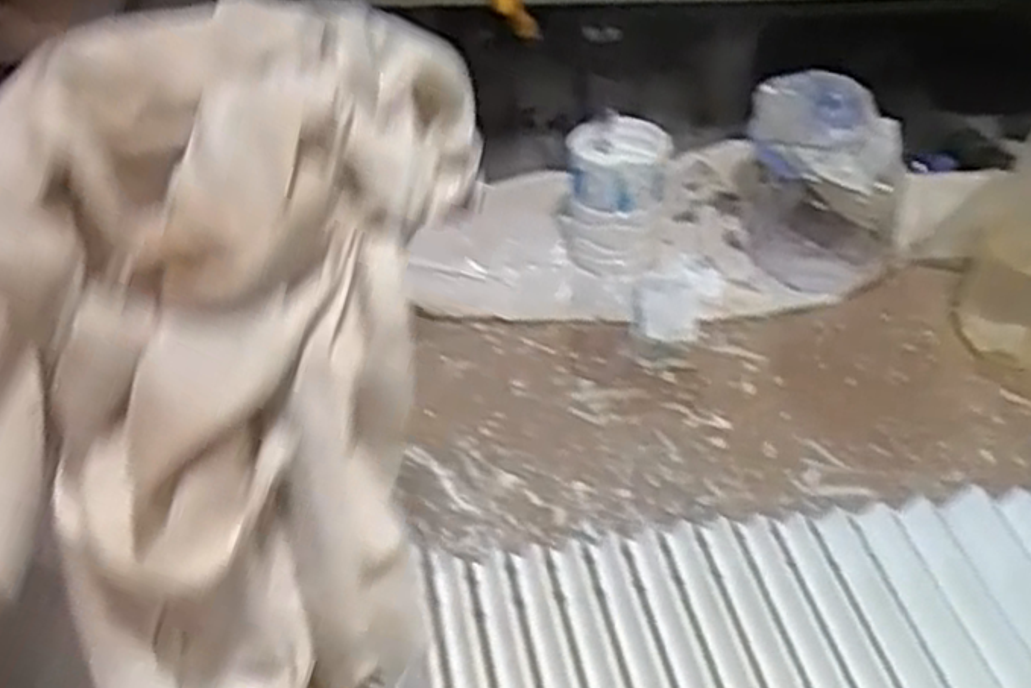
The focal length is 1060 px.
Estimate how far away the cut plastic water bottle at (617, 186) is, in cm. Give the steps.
Opposite edges: (618, 114), (612, 277)
True span ≈ 11.3 cm
Apparent span = √((618 − 612)² + (277 − 114)²) = 163 px
Depth = focal length × true span / apparent span = 1060 × 11.3 / 163 = 73.5 cm
